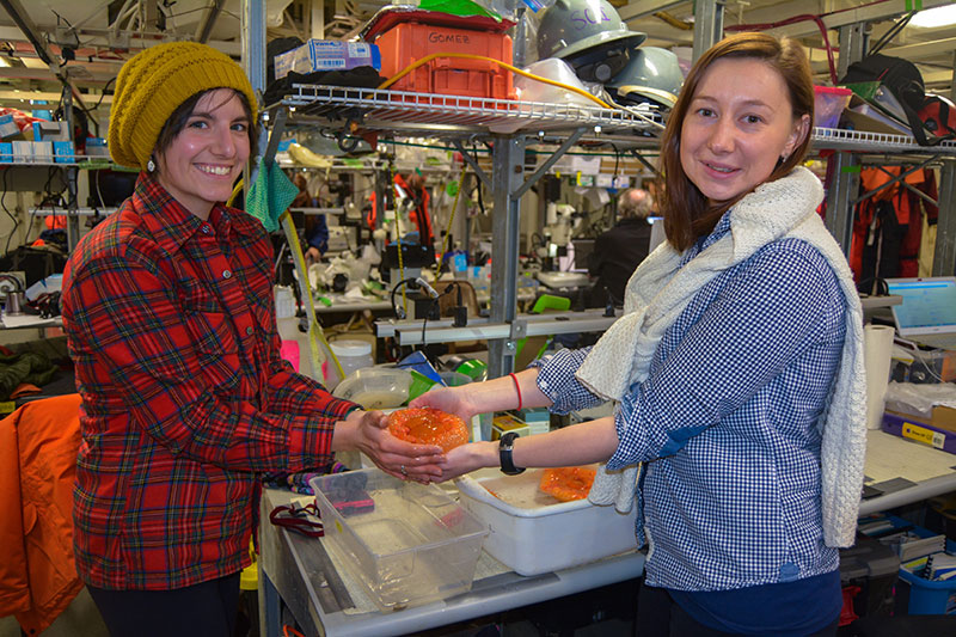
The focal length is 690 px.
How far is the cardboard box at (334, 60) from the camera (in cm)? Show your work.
Endpoints: (274, 61), (380, 53)
True size ≈ 27.9 cm
Size in pixels = sqrt((380 - 274)^2 + (61 - 53)^2) = 106 px
Depth = focal length * true size / size in pixels = 690 * 27.9 / 106 = 181.6 cm
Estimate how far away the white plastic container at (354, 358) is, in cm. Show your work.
Endpoints: (329, 345), (372, 345)
True size ≈ 16.8 cm
Size in pixels = 372 - 329 = 43 px
Depth = focal length * true size / size in pixels = 690 * 16.8 / 43 = 269.6 cm
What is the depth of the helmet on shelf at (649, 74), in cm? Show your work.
Endpoints: (606, 84), (682, 84)
True size ≈ 27.9 cm
Size in pixels = 682 - 606 = 76 px
Depth = focal length * true size / size in pixels = 690 * 27.9 / 76 = 253.3 cm
